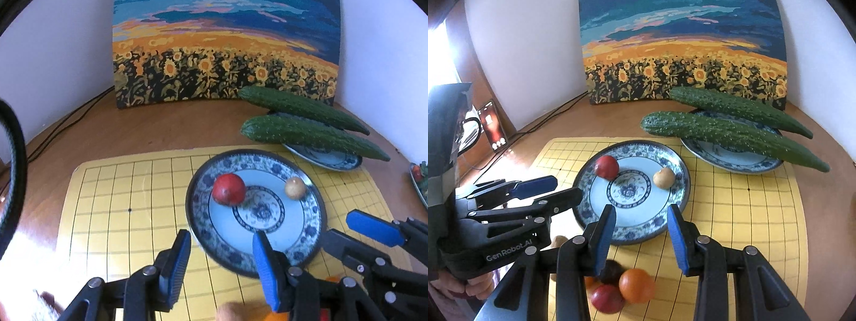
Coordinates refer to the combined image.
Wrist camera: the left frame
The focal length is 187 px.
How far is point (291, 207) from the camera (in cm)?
19.2
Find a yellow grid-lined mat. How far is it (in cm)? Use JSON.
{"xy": [122, 210], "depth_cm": 17.3}
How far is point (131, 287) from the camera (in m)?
0.065
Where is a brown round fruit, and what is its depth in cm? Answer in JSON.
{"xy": [230, 315], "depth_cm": 10.9}
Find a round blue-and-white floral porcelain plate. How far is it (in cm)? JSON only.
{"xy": [311, 231], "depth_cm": 17.3}
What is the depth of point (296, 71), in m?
0.317
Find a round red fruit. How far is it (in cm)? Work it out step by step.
Location: (228, 189)
Opposite edges: (225, 205), (232, 173)
Span in the image = √((232 − 225)² + (205 − 173)²) = 33 px
Physical span ≈ 3.0 cm
Distance = focal length × physical span / span in the image = 187 × 3.0 / 33 = 17.0 cm
